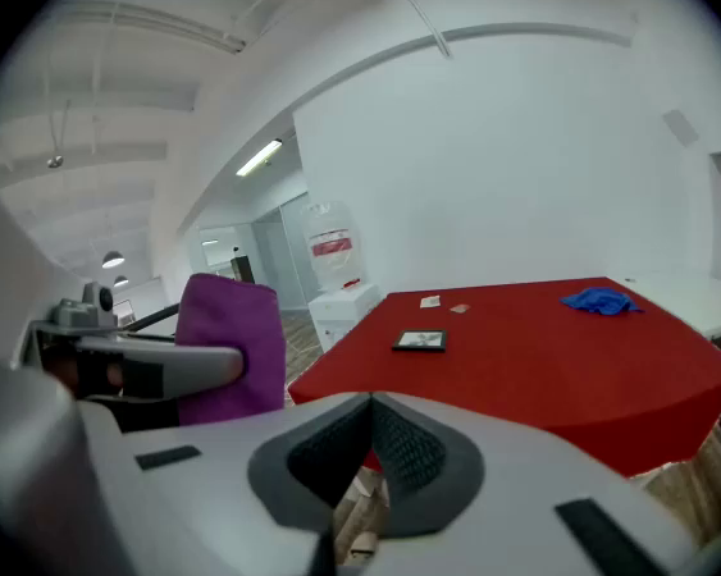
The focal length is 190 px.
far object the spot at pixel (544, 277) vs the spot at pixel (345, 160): the spot at pixel (345, 160)
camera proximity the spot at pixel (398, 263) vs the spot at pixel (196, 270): the spot at pixel (398, 263)
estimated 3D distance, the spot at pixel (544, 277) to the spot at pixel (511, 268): 18.3 centimeters
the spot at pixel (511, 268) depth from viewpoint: 79.8 centimeters
